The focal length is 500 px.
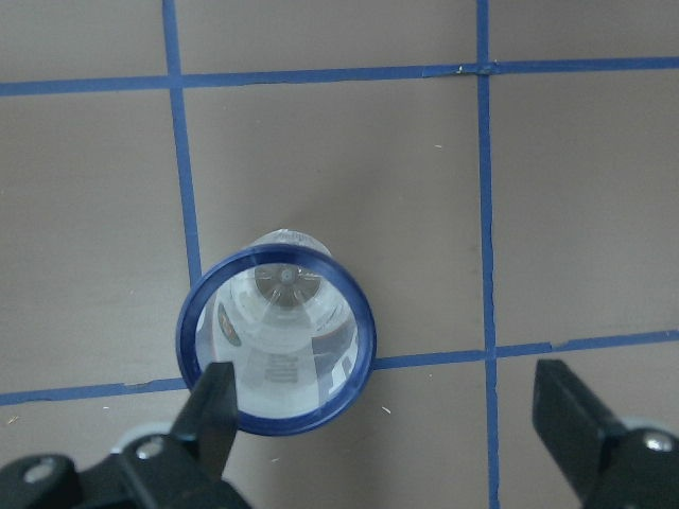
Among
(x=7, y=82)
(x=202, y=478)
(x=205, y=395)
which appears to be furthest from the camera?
(x=7, y=82)

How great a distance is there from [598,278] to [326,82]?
285 millimetres

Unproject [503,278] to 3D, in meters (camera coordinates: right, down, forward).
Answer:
(0.132, 0.022, 0.422)

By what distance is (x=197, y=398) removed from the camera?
123 millimetres

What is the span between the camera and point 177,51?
14.93 inches

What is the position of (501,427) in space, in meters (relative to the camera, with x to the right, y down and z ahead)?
(0.134, 0.153, 0.434)

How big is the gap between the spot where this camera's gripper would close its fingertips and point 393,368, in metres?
0.268

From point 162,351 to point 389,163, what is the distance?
23.8 cm

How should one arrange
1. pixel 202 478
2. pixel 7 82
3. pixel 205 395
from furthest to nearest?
1. pixel 7 82
2. pixel 205 395
3. pixel 202 478

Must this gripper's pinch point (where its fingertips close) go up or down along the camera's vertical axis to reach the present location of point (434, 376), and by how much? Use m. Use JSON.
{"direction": "down", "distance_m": 0.067}

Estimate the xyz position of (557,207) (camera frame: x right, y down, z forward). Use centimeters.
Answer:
(17.8, -3.9, 42.1)

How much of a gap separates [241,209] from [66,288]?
5.89 inches

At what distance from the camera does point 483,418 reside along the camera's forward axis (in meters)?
0.432

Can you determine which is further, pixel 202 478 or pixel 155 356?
pixel 155 356

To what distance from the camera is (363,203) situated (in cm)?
40.4

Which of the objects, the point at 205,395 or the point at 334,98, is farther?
the point at 334,98

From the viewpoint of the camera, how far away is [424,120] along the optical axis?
0.403 m

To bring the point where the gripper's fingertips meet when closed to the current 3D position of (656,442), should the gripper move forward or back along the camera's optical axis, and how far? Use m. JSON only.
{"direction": "back", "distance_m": 0.061}

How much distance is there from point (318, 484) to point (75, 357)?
0.736 feet

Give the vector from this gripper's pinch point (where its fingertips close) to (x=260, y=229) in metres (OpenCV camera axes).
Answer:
(-0.082, -0.057, 0.239)

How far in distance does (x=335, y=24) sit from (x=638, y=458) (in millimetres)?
372

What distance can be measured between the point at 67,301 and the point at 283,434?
27.1 cm

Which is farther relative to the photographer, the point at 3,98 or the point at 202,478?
the point at 3,98

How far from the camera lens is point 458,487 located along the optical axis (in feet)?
1.429

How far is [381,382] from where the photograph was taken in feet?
1.376

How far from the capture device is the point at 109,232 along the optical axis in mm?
387

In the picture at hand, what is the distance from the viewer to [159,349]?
399mm
